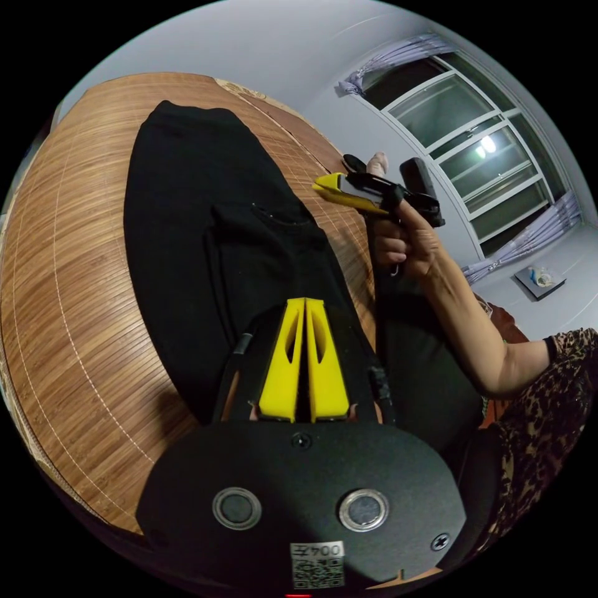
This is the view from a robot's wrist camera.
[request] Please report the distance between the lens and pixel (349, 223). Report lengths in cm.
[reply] 49.8 cm.
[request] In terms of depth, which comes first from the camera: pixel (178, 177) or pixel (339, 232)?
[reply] Pixel (178, 177).
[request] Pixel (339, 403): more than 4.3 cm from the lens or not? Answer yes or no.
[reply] Yes.
